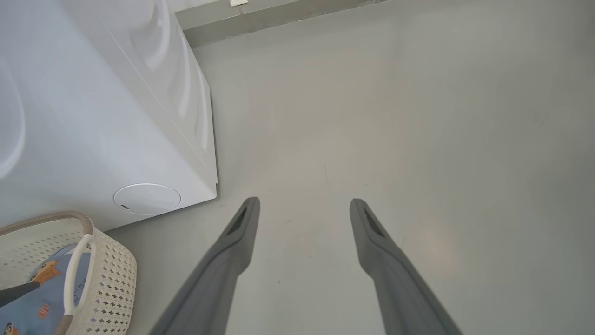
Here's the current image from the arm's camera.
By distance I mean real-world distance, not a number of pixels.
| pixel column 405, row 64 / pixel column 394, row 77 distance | 5.8 centimeters |
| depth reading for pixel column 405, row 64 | 58.5 centimeters |
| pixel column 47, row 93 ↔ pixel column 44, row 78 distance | 1.8 centimeters |
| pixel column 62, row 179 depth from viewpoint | 30.3 centimeters |
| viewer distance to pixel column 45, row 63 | 19.5 centimeters |
